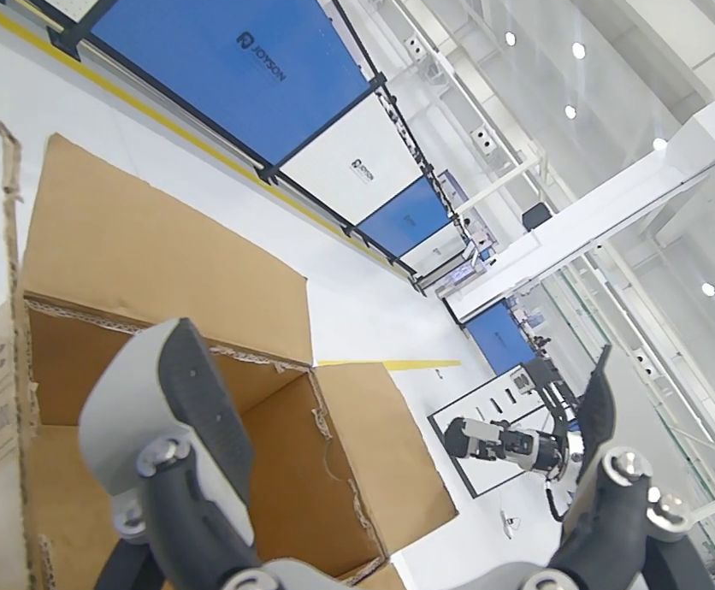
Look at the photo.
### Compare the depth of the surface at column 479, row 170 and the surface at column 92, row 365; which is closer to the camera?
the surface at column 92, row 365

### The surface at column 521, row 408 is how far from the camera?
about 2.8 metres

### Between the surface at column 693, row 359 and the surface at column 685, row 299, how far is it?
about 1.0 metres

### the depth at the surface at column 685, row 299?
about 5.9 metres

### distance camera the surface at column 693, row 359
about 5.7 metres

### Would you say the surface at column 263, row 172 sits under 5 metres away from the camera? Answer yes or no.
yes

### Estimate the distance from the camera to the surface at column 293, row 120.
about 2.9 metres

